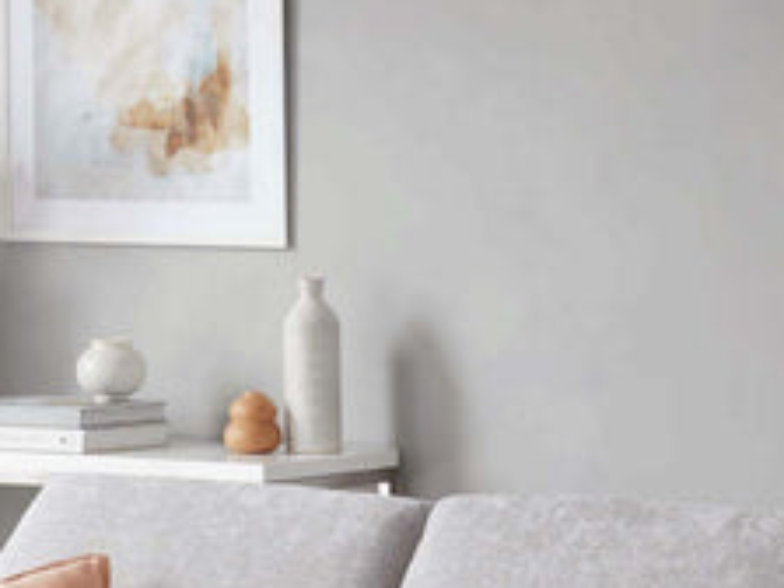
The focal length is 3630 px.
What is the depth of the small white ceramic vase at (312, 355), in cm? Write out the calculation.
Opposite edges: (309, 276), (313, 457)
Physical span ~ 28.9 cm
Span in pixels = sqrt((313 - 309)**2 + (457 - 276)**2) = 181 px
Distance = focal length * physical span / span in pixels = 3630 * 28.9 / 181 = 579.6 cm
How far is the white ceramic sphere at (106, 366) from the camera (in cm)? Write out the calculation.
Opposite edges: (74, 369), (146, 369)
Physical span ~ 11.9 cm
Span in pixels = 146 - 74 = 72 px
Distance = focal length * physical span / span in pixels = 3630 * 11.9 / 72 = 600.0 cm
